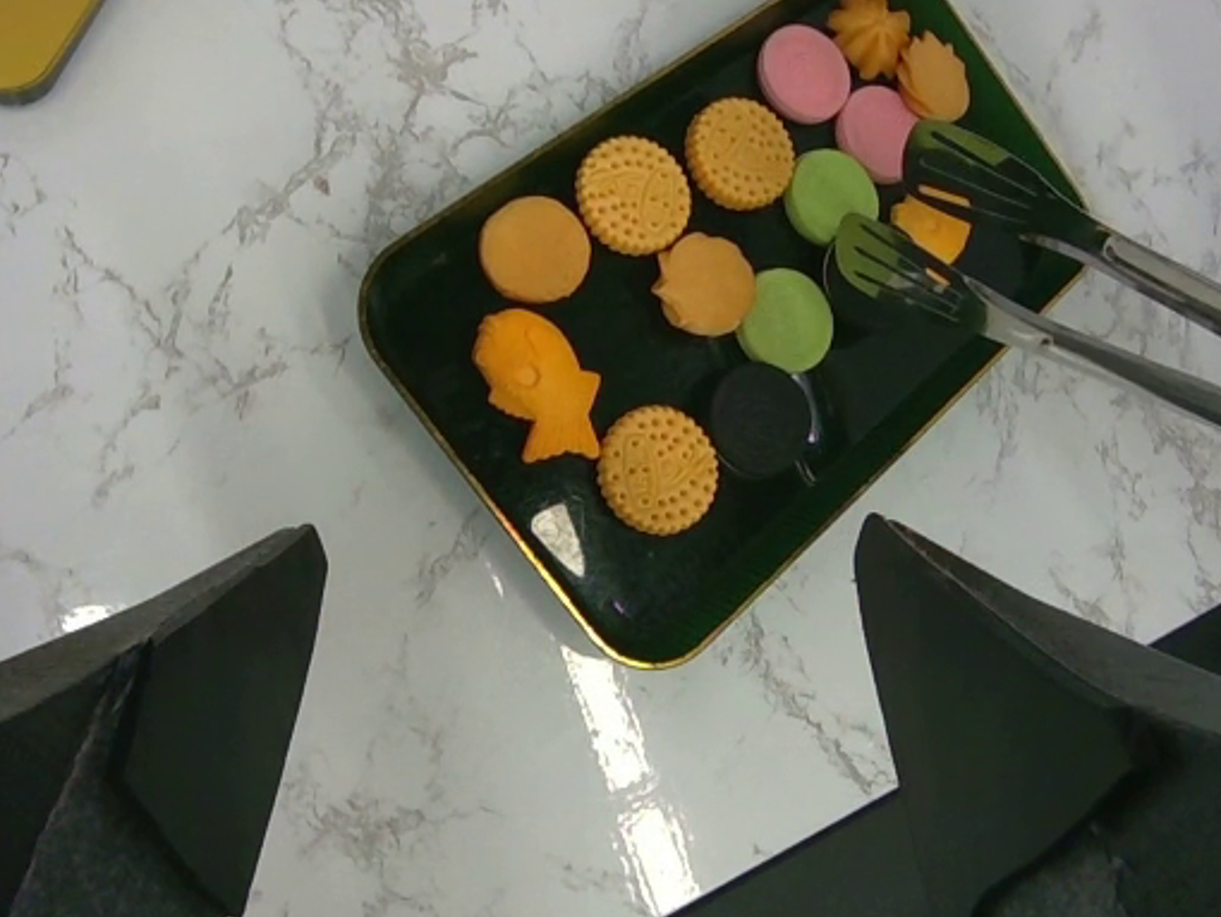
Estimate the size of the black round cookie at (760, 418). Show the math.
Physical size ≈ 4.5 cm
Edges: (760, 365), (760, 477)
Size in the image = 477 − 365 = 112 px
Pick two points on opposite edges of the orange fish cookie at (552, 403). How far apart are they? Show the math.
Physical size ≈ 5.8 cm
Edges: (501, 315), (582, 454)
Size in the image = √((582 − 501)² + (454 − 315)²) = 161 px
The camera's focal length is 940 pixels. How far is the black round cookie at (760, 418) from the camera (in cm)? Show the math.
Depth = focal length × physical size ÷ size in the image = 940 × 4.5 ÷ 112 = 37.8 cm
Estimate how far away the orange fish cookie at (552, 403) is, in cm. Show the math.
Depth = focal length × physical size ÷ size in the image = 940 × 5.8 ÷ 161 = 33.9 cm
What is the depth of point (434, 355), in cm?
34.3
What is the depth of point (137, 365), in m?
0.313
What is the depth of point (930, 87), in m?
0.419
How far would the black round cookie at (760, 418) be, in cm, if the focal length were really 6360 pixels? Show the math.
Depth = focal length × physical size ÷ size in the image = 6360 × 4.5 ÷ 112 = 255.5 cm
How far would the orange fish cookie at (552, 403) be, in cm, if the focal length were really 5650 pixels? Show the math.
Depth = focal length × physical size ÷ size in the image = 5650 × 5.8 ÷ 161 = 203.5 cm
